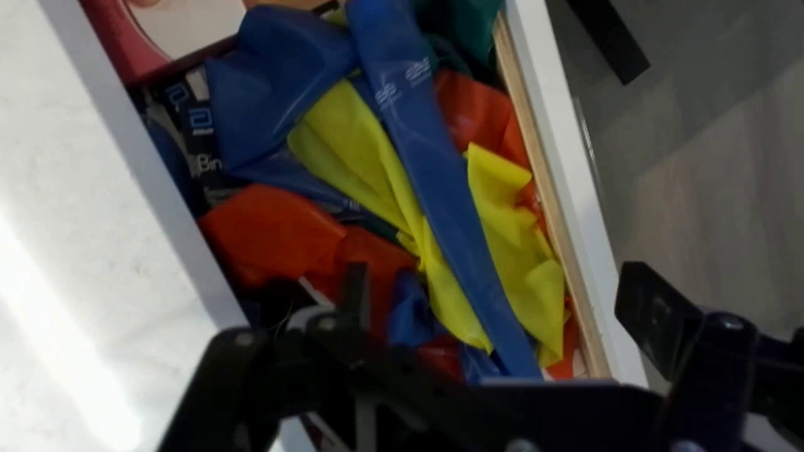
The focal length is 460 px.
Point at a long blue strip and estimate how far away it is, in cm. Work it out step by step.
Location: (394, 60)
Opposite edges: (417, 198), (467, 180)
Apparent size = sqrt((467 - 417)**2 + (198 - 180)**2) = 53 px
Real size ~ 4.3 cm
Distance = focal length * real size / apparent size = 460 * 4.3 / 53 = 37.3 cm
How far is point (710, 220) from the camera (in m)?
1.28
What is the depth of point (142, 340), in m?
0.30
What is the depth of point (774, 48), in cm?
114.4
